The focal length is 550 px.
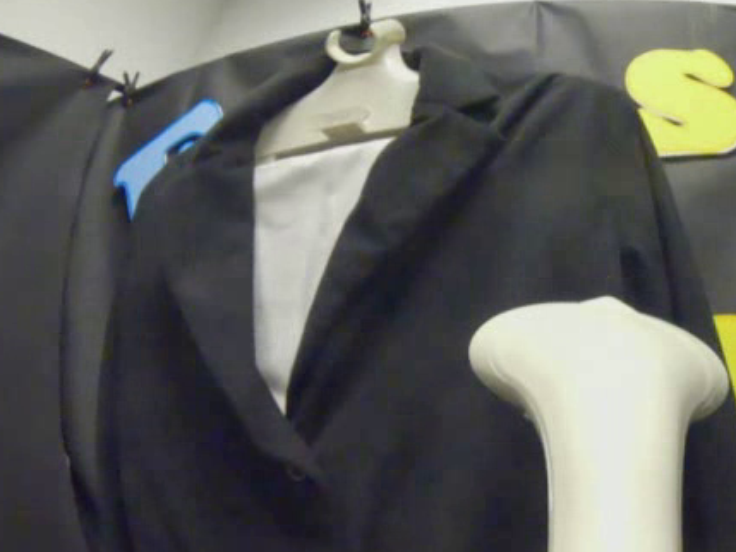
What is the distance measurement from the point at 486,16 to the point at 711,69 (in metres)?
0.428

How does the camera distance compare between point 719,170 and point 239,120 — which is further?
point 719,170

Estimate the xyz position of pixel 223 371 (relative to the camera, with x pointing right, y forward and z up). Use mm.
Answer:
(-89, 318, -57)

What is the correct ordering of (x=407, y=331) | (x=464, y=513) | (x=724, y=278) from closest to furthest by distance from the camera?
(x=464, y=513)
(x=407, y=331)
(x=724, y=278)

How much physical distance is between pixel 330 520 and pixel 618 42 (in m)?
0.927

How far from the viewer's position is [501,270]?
0.291m

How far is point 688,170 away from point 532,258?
56.4cm

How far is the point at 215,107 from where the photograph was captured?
40.14 inches

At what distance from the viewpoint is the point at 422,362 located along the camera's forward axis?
28.6cm

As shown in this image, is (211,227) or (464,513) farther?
(211,227)

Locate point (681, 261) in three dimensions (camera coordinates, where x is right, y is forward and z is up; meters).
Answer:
(0.179, 0.285, 0.014)

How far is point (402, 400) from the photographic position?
0.282 m

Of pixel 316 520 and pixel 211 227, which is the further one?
pixel 211 227

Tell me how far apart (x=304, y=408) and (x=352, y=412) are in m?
0.033

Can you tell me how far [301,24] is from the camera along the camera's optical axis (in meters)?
1.244

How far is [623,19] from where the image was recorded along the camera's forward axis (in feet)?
2.745

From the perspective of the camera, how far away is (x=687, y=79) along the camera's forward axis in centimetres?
74.1

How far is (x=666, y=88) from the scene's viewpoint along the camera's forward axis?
0.747 meters

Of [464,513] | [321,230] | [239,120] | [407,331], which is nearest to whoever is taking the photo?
[464,513]

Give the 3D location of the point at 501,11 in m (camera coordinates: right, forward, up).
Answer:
(0.179, 0.931, 0.587)

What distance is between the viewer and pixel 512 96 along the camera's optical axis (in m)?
0.356

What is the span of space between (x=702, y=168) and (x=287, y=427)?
0.701 meters

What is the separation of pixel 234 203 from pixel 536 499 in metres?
0.304
